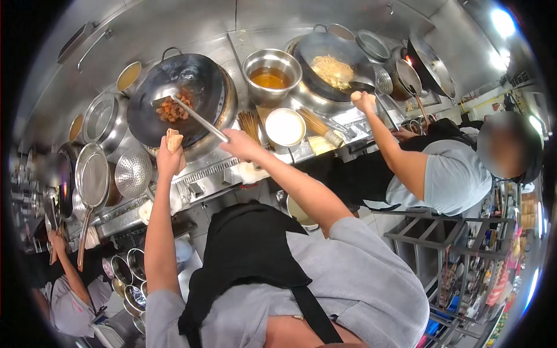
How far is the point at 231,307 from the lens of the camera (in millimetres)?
176

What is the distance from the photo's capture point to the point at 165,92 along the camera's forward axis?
490mm

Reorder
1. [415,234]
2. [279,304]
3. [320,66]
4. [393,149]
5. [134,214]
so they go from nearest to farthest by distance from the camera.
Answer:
1. [279,304]
2. [393,149]
3. [134,214]
4. [320,66]
5. [415,234]

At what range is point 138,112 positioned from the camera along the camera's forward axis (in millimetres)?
559

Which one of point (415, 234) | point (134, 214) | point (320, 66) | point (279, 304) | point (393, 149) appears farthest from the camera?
point (415, 234)

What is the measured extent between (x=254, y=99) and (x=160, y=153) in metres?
0.500

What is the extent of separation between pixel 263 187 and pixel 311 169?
1.541 feet

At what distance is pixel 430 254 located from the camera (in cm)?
141.6

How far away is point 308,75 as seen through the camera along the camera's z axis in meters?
0.781

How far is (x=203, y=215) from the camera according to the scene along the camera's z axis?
1.437m

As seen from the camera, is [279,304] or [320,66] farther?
[320,66]

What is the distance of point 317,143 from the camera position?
83.3cm

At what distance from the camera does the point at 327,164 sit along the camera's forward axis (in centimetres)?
173.0

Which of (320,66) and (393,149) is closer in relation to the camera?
(393,149)

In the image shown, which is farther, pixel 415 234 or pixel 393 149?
pixel 415 234

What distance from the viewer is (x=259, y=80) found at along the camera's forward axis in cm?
75.5

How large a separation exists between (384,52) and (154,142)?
1605 millimetres

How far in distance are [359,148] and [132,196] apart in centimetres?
184.3

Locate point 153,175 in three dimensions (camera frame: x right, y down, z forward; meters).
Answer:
(-0.585, -0.012, 0.652)

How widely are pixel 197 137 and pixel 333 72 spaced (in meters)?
0.729

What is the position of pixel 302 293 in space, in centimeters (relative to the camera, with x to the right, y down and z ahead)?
(2.4, 14.1, 18.4)

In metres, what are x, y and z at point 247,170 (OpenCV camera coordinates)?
(-0.151, -0.031, 0.742)

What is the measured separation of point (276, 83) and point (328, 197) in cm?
63.0
